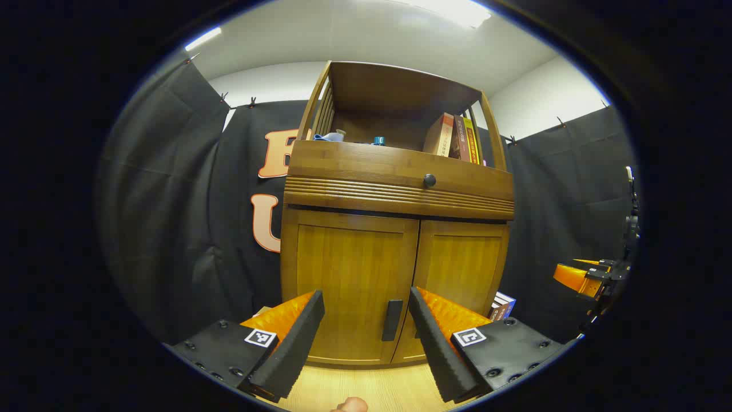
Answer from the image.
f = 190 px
Of the two, the brown wooden double-door shoe cabinet at (395, 252) and the point at (290, 134), which is closest to the camera?

The brown wooden double-door shoe cabinet at (395, 252).

Distance of the point at (490, 261) from camera < 21 centimetres? Return a boolean.

False

What's the range from the camera to the point at (400, 178)? No need to be exact. Don't use digits.

Thirty-six centimetres.

What depth does the camera see the point at (263, 256) at? No need to be exact. Don't use digits.

Eighty-four centimetres.

From where this photo was taken, how far away is the point at (302, 160)? No need to be exact. Don't use digits.

Thirty-five centimetres.

I'd like the distance from the camera to the point at (440, 216). No need to be exact. Don't use digits.

Thirty-seven centimetres.

